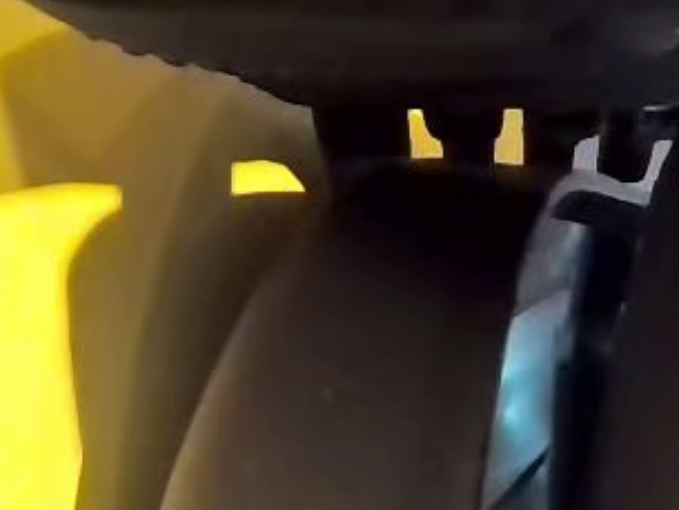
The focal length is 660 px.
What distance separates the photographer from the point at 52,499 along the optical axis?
4.70 inches

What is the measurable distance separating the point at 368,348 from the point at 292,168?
0.206 ft

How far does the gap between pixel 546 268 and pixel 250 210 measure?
6.3 cm

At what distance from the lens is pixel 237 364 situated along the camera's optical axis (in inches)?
3.47

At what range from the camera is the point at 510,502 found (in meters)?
0.08

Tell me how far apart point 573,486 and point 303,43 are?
62 mm

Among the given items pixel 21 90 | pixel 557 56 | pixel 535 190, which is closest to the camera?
pixel 557 56

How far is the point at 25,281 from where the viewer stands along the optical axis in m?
0.12

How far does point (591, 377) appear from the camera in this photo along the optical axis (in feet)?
0.28

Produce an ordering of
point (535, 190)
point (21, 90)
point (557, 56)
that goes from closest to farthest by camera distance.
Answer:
point (557, 56) < point (535, 190) < point (21, 90)

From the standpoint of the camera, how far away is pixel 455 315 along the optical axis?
0.07 m

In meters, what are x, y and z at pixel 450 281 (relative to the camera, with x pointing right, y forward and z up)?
(0.012, 0.075, -0.003)

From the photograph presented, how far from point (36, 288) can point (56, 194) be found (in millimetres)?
15

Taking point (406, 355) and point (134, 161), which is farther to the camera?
point (134, 161)

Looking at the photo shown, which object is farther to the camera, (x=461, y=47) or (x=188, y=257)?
(x=188, y=257)

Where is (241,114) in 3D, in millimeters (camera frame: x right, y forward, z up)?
(-17, 127, 26)

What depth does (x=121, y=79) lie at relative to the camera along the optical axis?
121 millimetres

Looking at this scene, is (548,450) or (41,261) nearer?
(548,450)

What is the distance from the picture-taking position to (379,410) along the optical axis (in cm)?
7.2

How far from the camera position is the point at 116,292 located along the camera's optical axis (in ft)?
0.40

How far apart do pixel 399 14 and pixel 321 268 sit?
0.04 meters

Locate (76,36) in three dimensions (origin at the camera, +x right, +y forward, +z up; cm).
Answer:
(-4.0, 11.7, 3.5)

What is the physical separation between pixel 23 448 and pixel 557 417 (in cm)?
8.2
